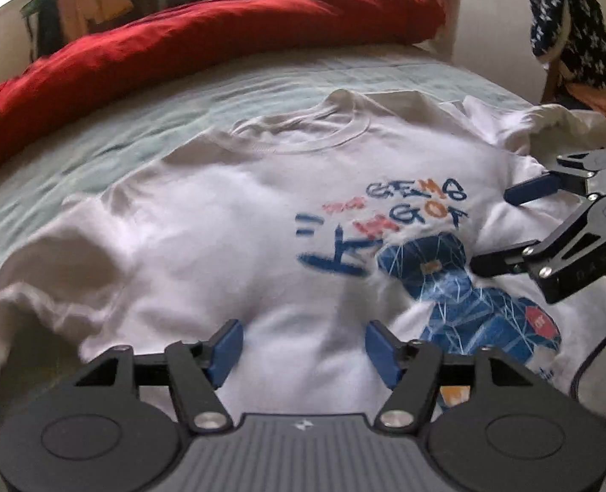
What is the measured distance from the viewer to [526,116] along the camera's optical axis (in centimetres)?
31.3

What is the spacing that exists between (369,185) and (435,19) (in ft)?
2.426

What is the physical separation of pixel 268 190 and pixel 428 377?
0.571 ft

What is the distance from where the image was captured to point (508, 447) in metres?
0.044

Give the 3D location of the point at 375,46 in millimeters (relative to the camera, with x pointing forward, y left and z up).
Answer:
(583, -158, 438)

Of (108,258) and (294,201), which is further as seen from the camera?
(294,201)

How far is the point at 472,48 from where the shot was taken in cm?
127.7

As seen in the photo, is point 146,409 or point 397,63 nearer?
point 146,409

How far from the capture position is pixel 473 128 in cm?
31.6

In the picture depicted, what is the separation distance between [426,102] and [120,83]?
45.4 cm

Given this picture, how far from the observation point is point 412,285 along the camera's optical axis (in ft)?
0.557

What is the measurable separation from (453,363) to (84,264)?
0.615 ft

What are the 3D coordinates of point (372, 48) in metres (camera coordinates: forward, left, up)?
(0.572, -0.147, 0.424)

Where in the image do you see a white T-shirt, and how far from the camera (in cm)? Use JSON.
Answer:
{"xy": [231, 221], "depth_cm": 20.4}

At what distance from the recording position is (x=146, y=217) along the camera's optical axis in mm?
218

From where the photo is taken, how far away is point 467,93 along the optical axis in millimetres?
416

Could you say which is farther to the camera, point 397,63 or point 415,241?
point 397,63

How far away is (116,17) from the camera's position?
0.995 metres
